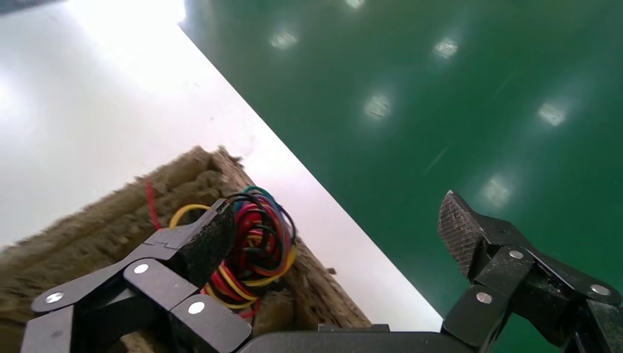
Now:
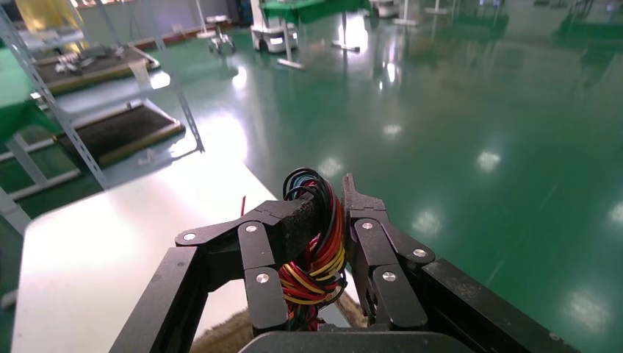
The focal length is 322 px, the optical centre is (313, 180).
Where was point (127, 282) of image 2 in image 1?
[4, 150]
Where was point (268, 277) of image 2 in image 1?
on the gripper
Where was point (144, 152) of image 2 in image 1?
out of view
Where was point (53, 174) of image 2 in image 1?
out of view
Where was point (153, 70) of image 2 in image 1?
out of view
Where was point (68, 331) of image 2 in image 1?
out of view
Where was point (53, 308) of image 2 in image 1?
out of view
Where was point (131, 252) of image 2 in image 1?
[7, 112]
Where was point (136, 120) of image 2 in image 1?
out of view
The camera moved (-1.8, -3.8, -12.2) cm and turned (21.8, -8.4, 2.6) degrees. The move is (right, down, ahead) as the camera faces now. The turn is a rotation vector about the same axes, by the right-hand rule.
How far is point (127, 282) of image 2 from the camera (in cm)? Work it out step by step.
Match in image 1: (4, 150)
Lens distortion: small
Corrected for the turn = (4, 150) rotated by (-21.8, 8.4, -2.6) degrees = (75, 284)
Disparity in x = 75 − 127 = -52 px
Pixels from centre = 75 − 313 = -238 px
Depth = (focal length × move right − pixels from centre × move ahead) ÷ disparity = (322 × (-1.8) − (-238) × (-12.2)) ÷ (-52) = (-579.6 − 2903.6) ÷ (-52) = -3483.2 ÷ (-52) = 67.0 cm
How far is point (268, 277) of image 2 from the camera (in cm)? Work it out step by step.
Match in image 1: it moves with the camera, so can't triangulate
Depth ≈ 8.7 cm
